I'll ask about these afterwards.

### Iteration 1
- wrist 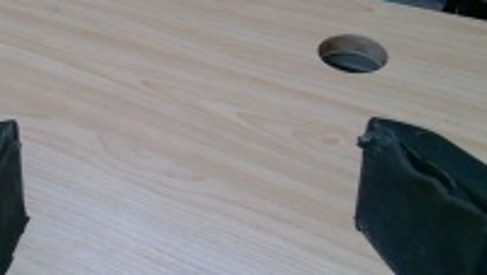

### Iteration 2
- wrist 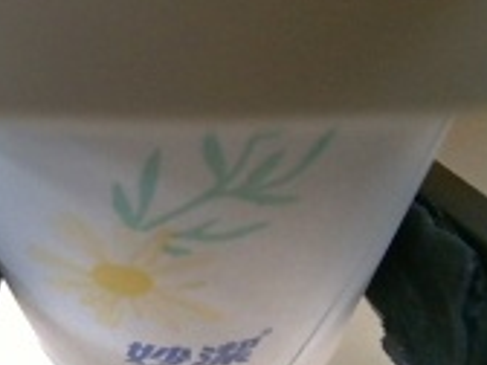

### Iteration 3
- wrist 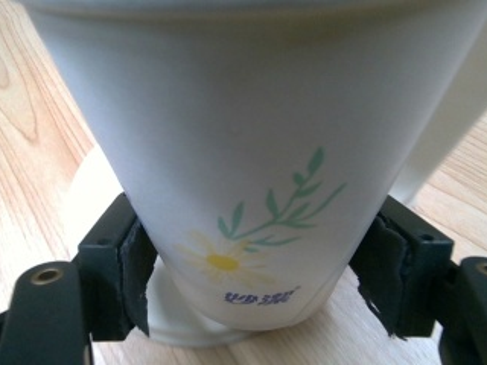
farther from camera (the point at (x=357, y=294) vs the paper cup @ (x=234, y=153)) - The point at (x=357, y=294).
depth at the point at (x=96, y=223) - 7.4 cm.
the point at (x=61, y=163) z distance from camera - 14.5 cm.
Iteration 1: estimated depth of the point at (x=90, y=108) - 35.9 cm.
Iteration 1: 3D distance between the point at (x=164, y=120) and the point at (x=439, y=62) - 20.7 cm.
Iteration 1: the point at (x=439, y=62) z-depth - 41.4 cm.
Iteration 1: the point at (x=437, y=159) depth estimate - 8.9 cm.
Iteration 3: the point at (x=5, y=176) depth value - 14.0 cm.
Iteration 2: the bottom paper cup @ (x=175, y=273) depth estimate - 6.6 cm.
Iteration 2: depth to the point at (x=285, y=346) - 8.3 cm.
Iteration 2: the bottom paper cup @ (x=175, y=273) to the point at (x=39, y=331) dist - 3.0 cm.
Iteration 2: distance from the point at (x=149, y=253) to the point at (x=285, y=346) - 2.8 cm.
